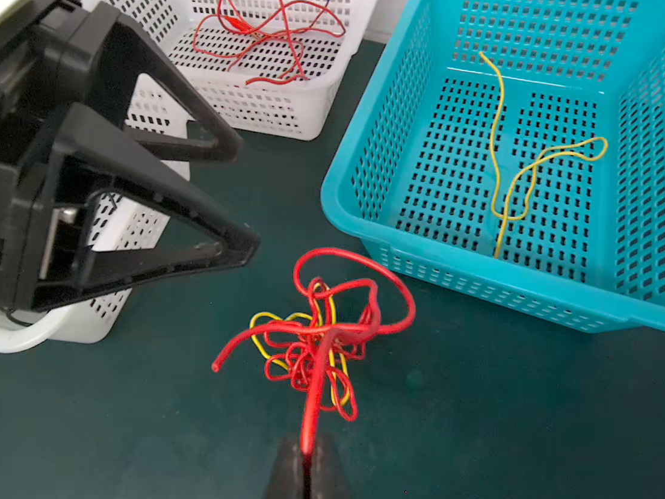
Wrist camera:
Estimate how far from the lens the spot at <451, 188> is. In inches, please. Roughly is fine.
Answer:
16
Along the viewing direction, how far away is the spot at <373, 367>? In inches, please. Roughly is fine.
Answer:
13
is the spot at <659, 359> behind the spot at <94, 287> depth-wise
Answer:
yep
